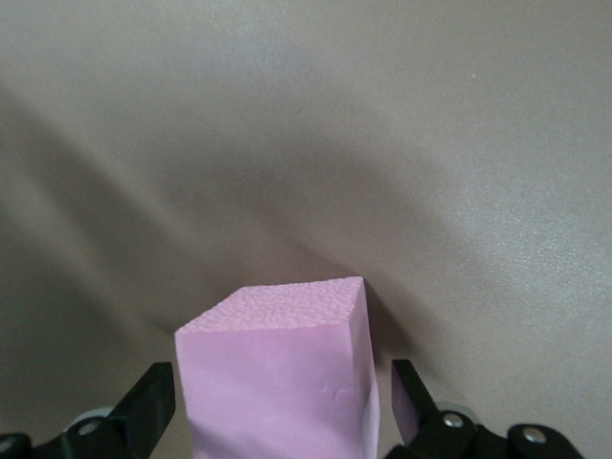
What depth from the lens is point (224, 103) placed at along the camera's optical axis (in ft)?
0.555

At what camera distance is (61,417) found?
209 millimetres

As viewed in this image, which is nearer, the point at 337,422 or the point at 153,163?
the point at 337,422

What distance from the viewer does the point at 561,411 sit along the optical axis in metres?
0.150

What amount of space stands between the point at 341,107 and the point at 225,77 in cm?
5.6

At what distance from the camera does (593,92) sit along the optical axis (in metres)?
0.136

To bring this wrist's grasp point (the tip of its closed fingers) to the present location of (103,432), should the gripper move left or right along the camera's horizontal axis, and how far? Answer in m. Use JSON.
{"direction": "left", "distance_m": 0.045}

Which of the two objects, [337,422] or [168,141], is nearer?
[337,422]

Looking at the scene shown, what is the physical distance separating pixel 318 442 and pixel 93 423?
0.065 m

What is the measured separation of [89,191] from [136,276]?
5.1 centimetres

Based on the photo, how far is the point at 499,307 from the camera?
0.151 m

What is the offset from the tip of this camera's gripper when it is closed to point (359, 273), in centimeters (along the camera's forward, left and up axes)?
(-0.1, -3.3, 4.1)

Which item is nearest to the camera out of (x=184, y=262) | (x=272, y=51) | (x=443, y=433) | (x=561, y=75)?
(x=443, y=433)

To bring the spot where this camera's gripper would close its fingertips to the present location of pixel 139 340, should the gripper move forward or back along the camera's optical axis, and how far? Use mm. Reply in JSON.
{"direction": "forward", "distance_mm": 28}

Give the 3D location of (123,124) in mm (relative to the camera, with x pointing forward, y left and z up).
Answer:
(182, 91, 53)

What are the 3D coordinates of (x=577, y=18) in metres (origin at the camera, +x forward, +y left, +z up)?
(0.135, -0.099, 0.078)

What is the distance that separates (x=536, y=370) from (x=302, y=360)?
0.107 meters

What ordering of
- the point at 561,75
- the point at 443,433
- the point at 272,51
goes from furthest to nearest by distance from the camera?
the point at 272,51
the point at 561,75
the point at 443,433

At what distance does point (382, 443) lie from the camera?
16.8 centimetres

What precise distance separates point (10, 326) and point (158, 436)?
5.59 inches

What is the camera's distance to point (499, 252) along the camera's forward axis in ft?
0.490

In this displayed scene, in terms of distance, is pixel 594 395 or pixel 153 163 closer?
pixel 594 395

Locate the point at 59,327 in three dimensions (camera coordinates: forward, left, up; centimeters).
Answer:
(20.2, 13.7, -5.3)

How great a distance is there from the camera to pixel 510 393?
0.154 meters

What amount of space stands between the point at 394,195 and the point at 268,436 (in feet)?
0.334

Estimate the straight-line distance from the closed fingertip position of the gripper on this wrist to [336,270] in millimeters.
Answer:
48

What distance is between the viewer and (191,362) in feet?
0.374
